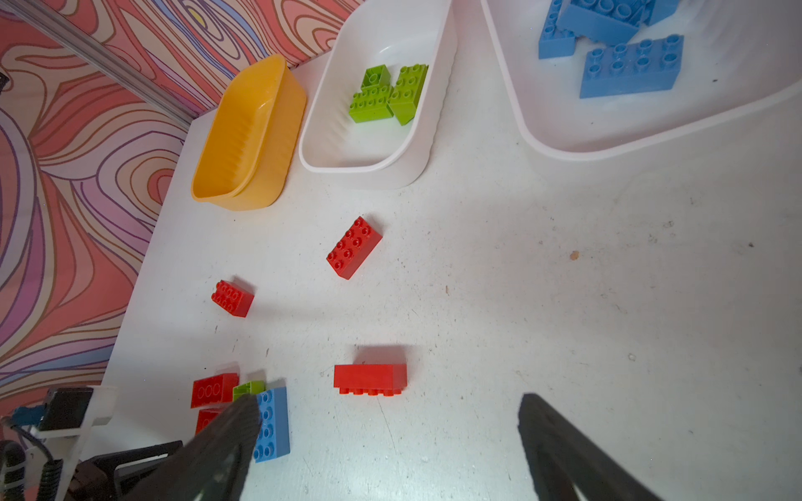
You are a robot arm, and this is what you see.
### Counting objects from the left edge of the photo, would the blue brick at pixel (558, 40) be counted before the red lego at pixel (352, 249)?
no

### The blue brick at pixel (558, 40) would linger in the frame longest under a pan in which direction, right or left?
right

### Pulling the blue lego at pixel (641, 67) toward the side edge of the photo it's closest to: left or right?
right

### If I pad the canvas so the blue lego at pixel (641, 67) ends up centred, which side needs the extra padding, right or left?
right

